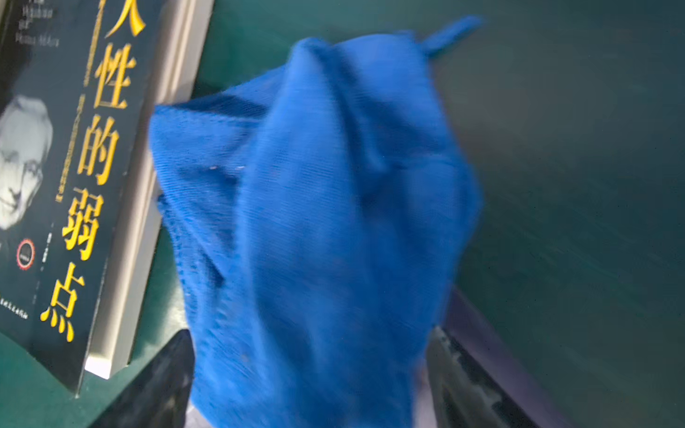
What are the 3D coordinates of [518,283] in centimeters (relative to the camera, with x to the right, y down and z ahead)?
(7.7, 2.8, 15.5)

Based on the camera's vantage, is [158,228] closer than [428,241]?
No

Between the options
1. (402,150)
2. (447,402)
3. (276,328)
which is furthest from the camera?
(402,150)

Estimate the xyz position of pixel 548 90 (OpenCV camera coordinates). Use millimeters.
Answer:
(94, -54, 155)

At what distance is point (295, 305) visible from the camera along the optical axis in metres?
0.115

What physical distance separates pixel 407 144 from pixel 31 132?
0.682ft

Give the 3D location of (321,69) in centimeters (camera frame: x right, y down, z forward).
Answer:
(-0.9, -5.6, 12.6)

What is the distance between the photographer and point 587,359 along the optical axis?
152 mm

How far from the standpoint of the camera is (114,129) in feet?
0.475

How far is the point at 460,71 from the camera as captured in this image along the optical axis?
158 mm

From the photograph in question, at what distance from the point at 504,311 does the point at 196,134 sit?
0.160m

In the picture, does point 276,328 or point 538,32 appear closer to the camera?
point 276,328

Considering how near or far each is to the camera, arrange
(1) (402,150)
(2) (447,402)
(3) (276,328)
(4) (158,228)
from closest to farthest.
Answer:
(2) (447,402) < (3) (276,328) < (1) (402,150) < (4) (158,228)

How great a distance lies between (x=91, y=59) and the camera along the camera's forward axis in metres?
0.149

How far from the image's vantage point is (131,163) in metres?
0.148

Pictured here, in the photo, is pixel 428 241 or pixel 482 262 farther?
pixel 482 262

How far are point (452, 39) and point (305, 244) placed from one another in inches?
4.78

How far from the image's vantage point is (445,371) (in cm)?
8.7

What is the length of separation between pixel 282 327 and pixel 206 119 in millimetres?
95

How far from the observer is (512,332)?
0.155m

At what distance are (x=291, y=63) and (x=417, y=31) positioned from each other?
0.074m

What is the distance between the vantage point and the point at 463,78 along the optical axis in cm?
15.8

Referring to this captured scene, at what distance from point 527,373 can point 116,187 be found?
205mm
